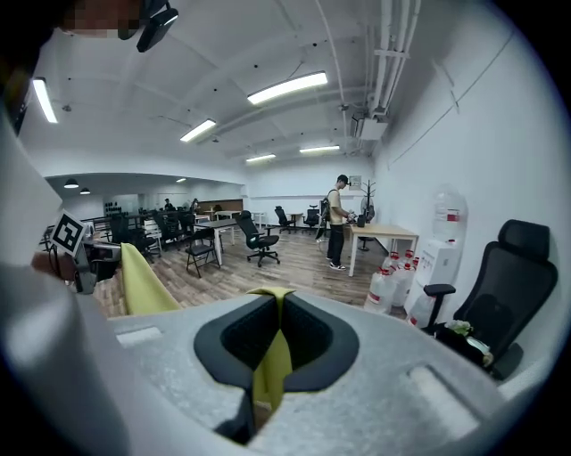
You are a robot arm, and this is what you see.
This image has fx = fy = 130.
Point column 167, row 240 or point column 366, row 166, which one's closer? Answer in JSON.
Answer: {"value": "point column 167, row 240"}
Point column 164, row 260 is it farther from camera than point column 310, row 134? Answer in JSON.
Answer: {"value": false}
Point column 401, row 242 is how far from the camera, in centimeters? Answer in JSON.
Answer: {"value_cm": 200}
